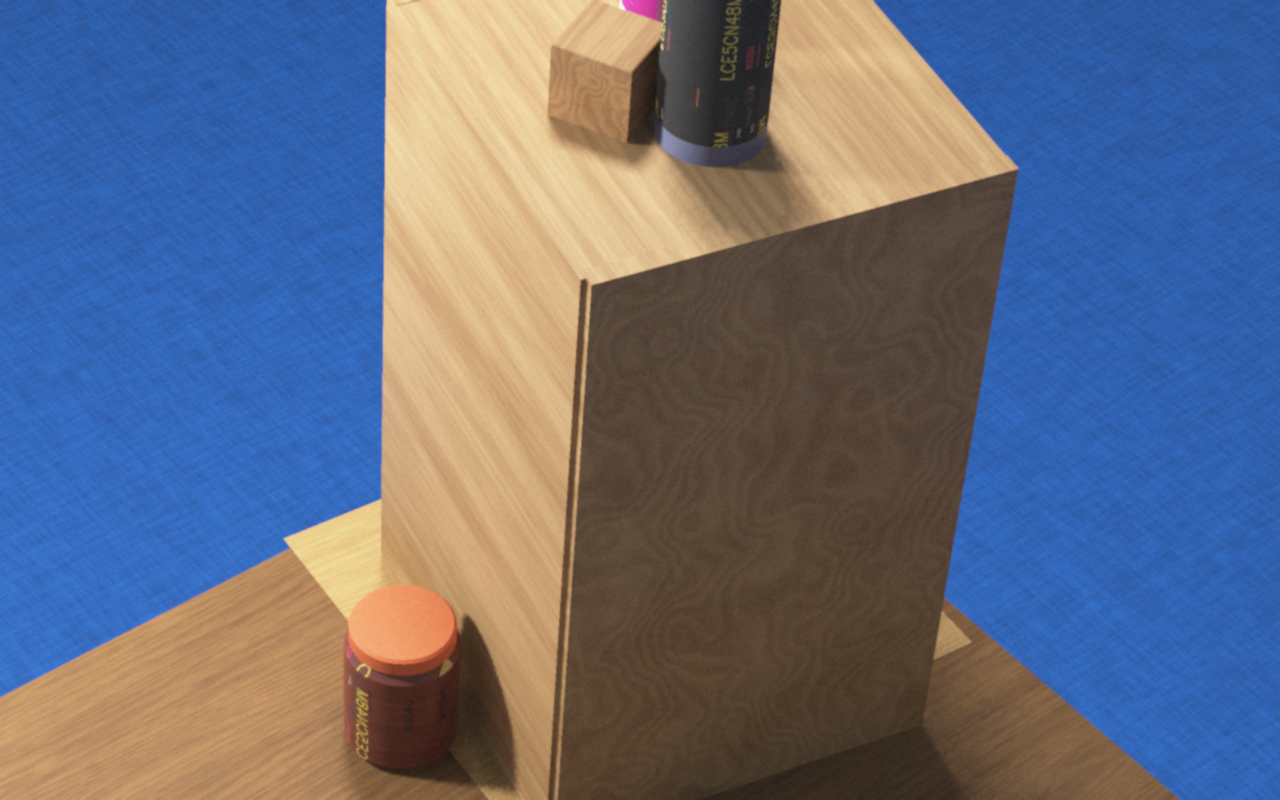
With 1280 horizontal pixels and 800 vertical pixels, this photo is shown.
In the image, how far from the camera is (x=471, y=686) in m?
2.322

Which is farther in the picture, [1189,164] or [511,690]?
[1189,164]

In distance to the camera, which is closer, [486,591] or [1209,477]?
[486,591]

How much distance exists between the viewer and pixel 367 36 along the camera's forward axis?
14.181ft

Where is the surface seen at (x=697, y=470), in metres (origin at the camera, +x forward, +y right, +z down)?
(2.071, 0.035, 0.043)

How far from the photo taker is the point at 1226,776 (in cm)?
349.8

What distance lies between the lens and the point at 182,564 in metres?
3.629

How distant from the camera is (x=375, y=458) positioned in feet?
12.351

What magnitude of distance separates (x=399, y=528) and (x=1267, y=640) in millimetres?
1524

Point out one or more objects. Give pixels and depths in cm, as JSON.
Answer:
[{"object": "jar", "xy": [401, 677], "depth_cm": 223.8}]

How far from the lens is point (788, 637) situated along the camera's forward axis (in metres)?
2.223

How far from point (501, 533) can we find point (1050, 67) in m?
2.325

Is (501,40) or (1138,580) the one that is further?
(1138,580)

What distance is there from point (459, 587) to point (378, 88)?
2035 mm

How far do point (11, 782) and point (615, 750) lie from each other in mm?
407

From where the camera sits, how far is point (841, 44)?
2.102 metres

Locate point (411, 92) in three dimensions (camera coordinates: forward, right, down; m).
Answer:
(2.110, -0.141, -0.190)

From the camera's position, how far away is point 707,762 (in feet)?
7.460
